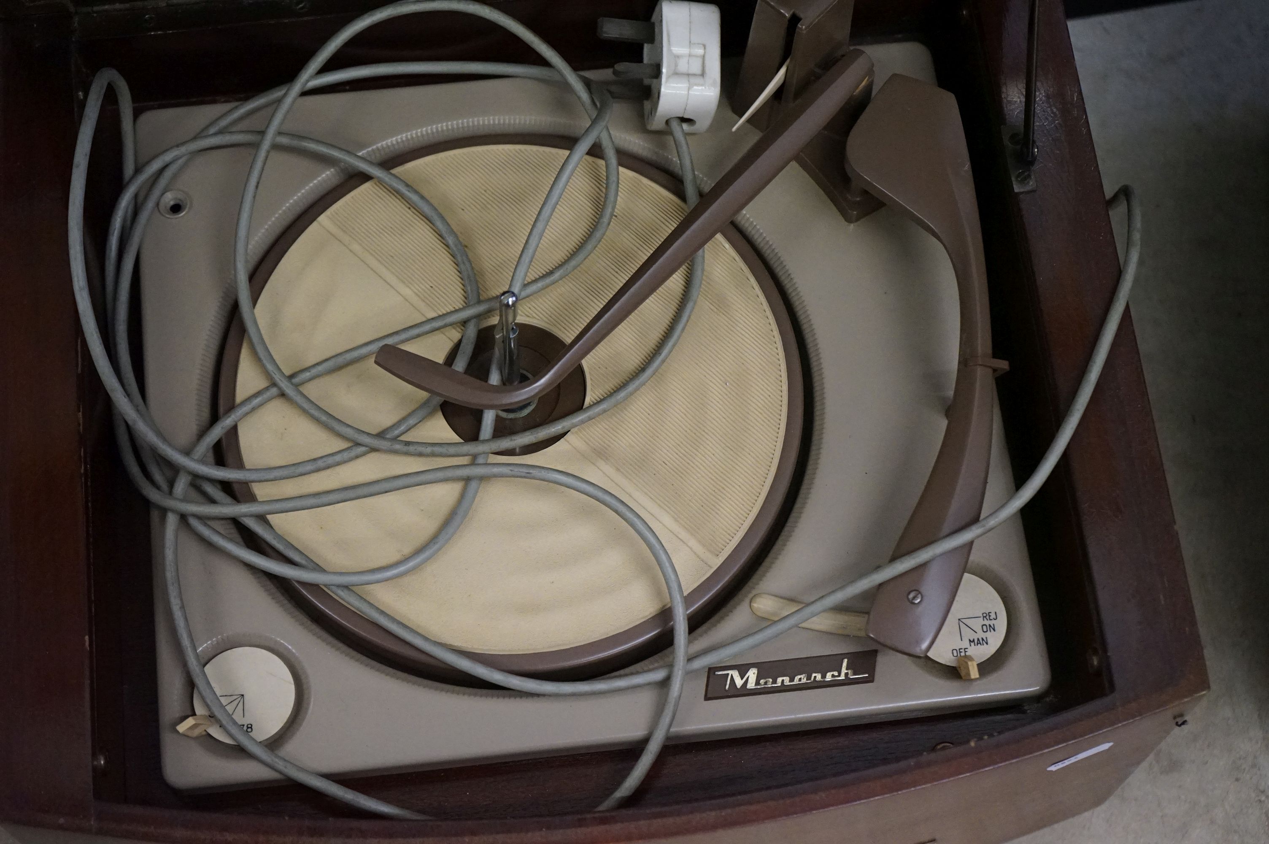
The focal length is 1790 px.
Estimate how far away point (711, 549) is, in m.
0.665
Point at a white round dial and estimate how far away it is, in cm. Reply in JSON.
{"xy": [250, 692], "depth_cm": 64.2}
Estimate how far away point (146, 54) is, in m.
0.712
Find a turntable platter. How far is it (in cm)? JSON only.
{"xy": [518, 528], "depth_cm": 66.2}
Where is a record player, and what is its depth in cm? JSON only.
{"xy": [689, 448], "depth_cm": 67.8}
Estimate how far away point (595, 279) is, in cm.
70.0
